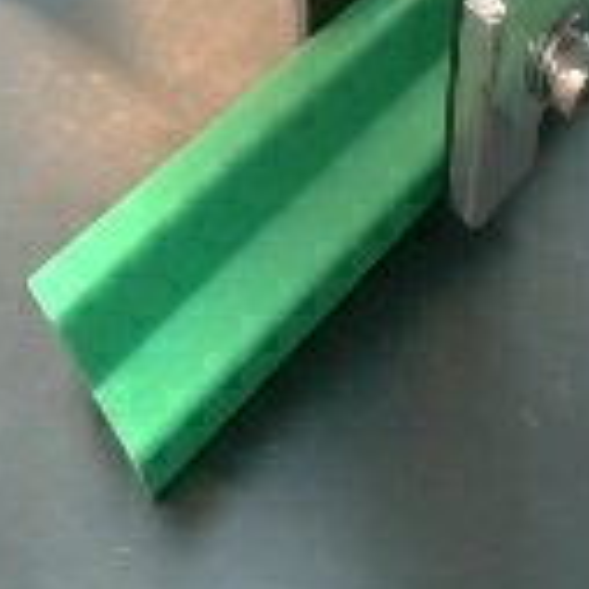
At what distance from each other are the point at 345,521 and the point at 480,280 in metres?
0.045

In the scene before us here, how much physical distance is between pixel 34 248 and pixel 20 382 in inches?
0.94

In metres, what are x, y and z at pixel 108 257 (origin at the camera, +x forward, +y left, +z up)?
(0.130, 0.032, 0.005)

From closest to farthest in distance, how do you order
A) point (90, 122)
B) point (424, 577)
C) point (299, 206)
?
point (424, 577) < point (299, 206) < point (90, 122)

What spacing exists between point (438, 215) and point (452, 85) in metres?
0.026

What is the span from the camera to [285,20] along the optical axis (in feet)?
0.585

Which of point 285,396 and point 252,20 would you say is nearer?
point 285,396

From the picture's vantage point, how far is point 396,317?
14.0 centimetres

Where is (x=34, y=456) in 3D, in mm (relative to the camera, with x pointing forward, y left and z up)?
(137, 46, -22)

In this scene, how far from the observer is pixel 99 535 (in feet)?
0.426

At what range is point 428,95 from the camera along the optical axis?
0.155 metres

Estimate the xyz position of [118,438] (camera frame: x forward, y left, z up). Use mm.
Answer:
(137, 31, -19)

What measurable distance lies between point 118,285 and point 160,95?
2.08 inches

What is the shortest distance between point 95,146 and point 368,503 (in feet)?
0.288

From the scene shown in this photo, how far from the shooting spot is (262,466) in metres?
0.131

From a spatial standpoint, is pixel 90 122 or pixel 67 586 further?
pixel 90 122

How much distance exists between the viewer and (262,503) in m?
0.128

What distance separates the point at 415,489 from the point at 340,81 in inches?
2.43

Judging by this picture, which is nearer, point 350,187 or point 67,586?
point 67,586

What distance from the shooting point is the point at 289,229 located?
144 millimetres

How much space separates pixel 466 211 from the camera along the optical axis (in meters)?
0.143

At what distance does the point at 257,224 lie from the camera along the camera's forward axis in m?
0.144

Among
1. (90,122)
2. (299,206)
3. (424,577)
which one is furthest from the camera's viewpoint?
(90,122)
